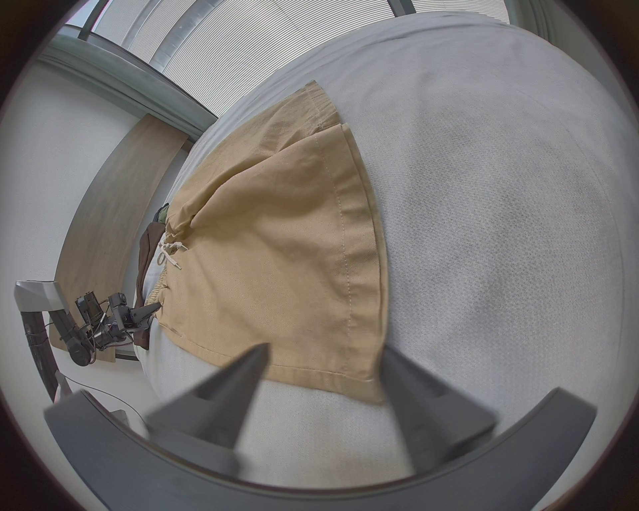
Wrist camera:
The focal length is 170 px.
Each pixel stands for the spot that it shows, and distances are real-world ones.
Pixel (431, 323) to pixel (309, 160), how far? A rough figure will do. Use a full sentence.
In the real scene, pixel (431, 323) and pixel (309, 160) are separated by 128mm, point to point.
What's the distance from my viewpoint to pixel (431, 323)? A rough figure will do. Tell me briefly.
In this image, the depth of pixel (431, 323) is roughly 74mm.
Tell me if pixel (286, 165) is nearer to the camera than 70mm.
no
At what distance from the camera does pixel (435, 320) appear? A rough figure will do. Tell me briefly.
The estimated depth of pixel (435, 320) from the camera is 73mm.
